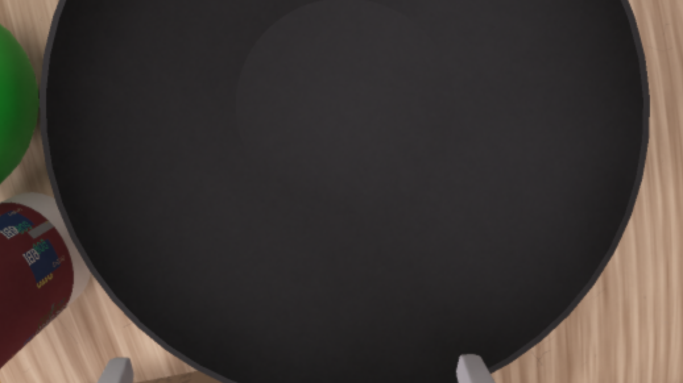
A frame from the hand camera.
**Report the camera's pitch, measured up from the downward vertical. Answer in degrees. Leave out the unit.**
13

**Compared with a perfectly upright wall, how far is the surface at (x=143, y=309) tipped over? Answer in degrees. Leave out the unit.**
5

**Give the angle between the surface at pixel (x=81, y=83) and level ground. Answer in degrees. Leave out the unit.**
65

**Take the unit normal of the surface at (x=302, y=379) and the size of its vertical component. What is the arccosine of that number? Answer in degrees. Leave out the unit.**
78

